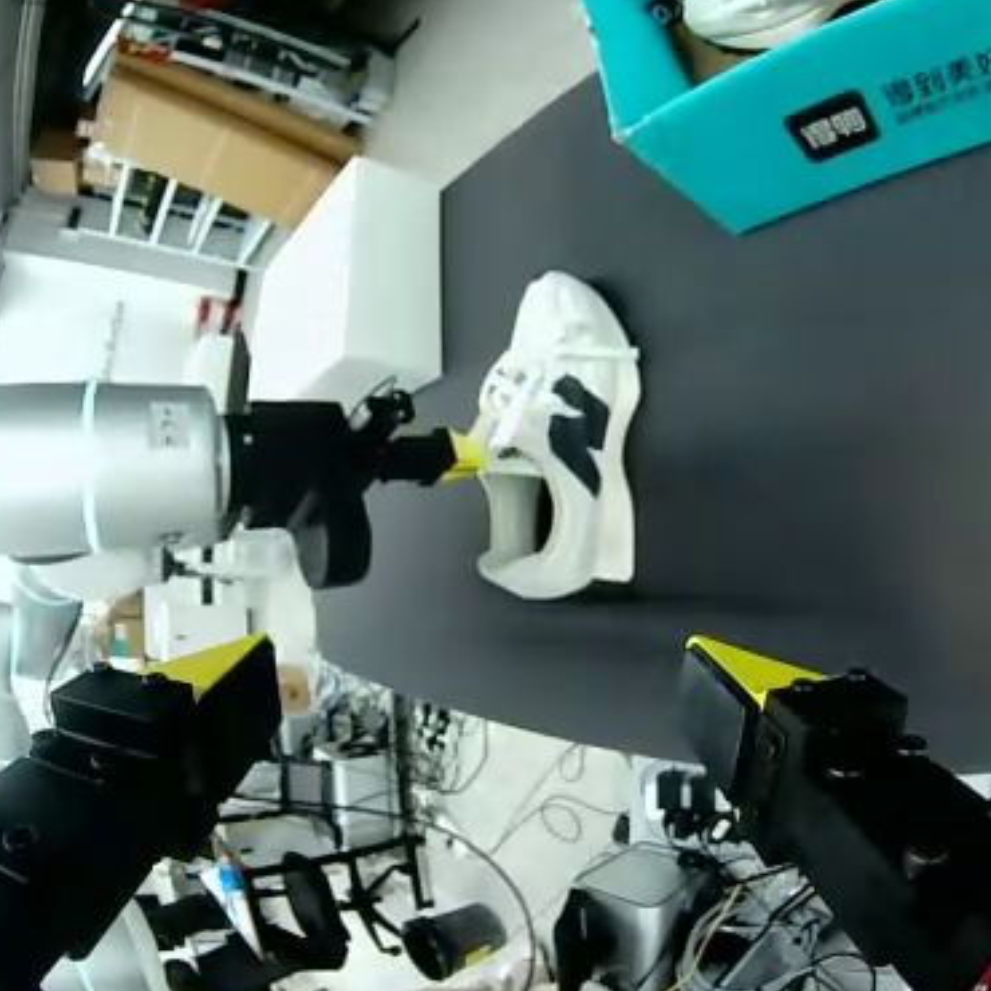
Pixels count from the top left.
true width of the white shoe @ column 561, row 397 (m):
0.127
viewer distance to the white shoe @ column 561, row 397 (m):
0.443
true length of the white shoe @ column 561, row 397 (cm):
27.4
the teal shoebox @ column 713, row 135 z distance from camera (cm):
29.2
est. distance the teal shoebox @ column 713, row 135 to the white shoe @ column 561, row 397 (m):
0.231
